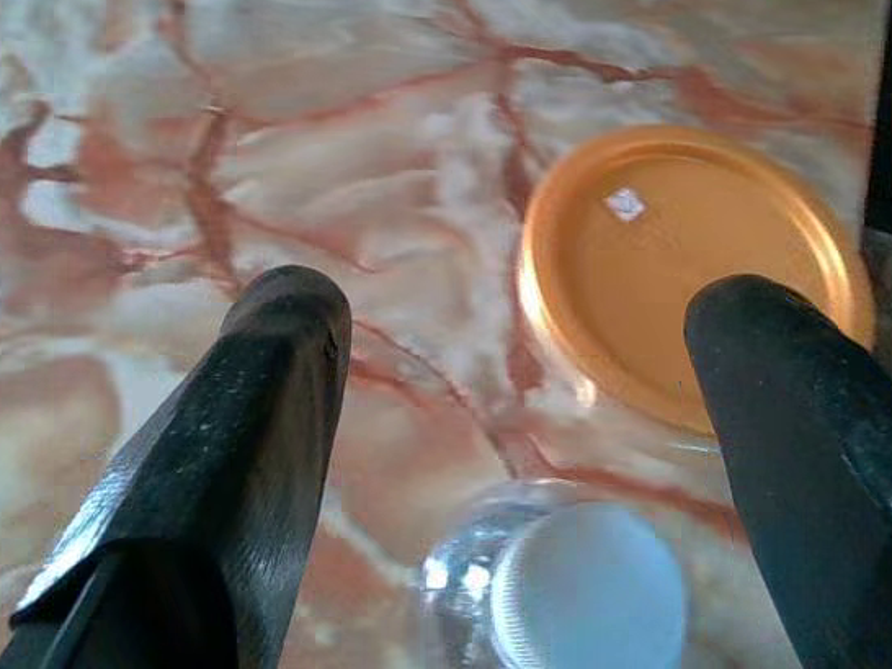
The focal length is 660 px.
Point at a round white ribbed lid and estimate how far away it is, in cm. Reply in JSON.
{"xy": [587, 591], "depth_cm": 10.5}
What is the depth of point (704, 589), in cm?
23.7
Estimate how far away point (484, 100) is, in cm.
34.6
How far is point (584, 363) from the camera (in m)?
0.215
